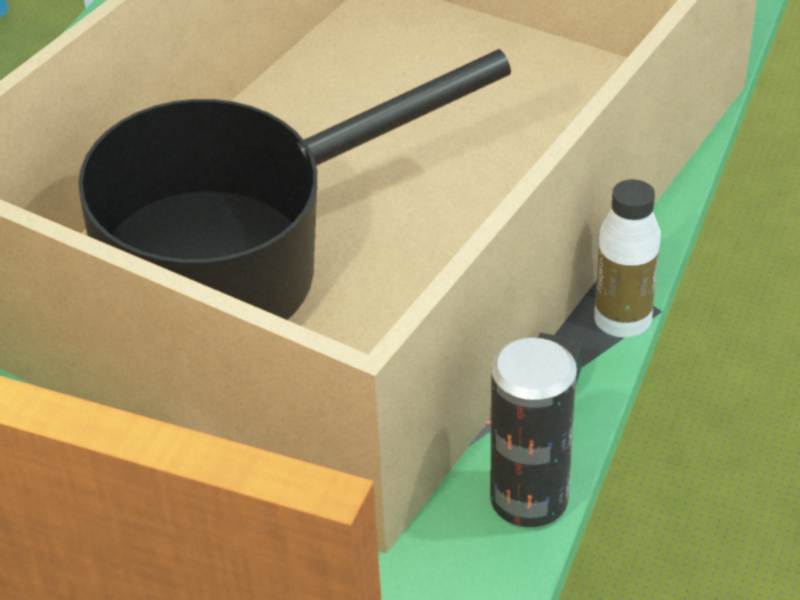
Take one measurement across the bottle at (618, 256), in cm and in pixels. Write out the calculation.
Physical span ~ 4.3 cm
Opposite edges: (598, 255), (657, 260)
Span in the image = sqrt((657 - 598)**2 + (260 - 255)**2) = 59 px
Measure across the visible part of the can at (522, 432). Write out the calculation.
Physical span ~ 5.1 cm
Opposite edges: (491, 432), (572, 433)
Span in the image = sqrt((572 - 491)**2 + (433 - 432)**2) = 81 px
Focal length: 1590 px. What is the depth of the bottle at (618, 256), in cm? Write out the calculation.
Depth = focal length * physical span / span in the image = 1590 * 4.3 / 59 = 115.9 cm
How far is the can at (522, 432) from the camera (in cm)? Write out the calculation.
Depth = focal length * physical span / span in the image = 1590 * 5.1 / 81 = 100.1 cm
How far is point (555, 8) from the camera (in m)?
1.46
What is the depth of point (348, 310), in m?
1.22
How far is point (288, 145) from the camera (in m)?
1.19
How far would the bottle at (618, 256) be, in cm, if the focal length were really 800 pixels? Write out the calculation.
Depth = focal length * physical span / span in the image = 800 * 4.3 / 59 = 58.3 cm
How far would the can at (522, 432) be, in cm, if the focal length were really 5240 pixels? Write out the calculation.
Depth = focal length * physical span / span in the image = 5240 * 5.1 / 81 = 329.9 cm
